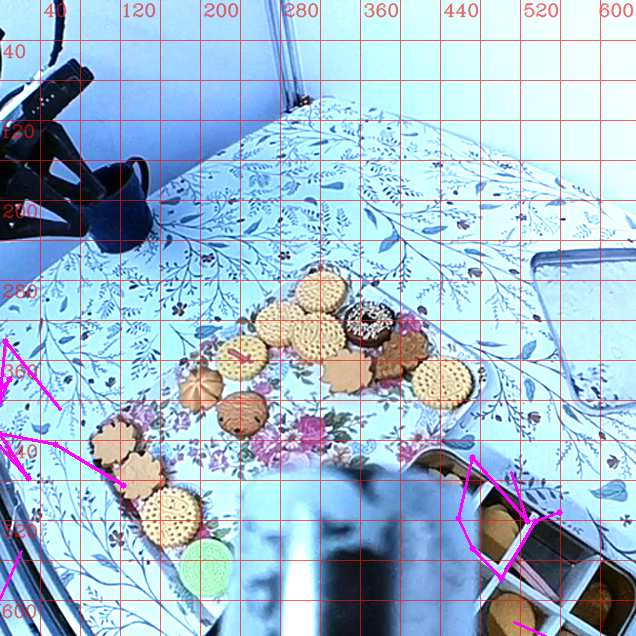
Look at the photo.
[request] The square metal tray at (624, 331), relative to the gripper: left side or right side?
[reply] right
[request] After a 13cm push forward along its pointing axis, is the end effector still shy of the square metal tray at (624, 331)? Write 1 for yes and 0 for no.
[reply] 1
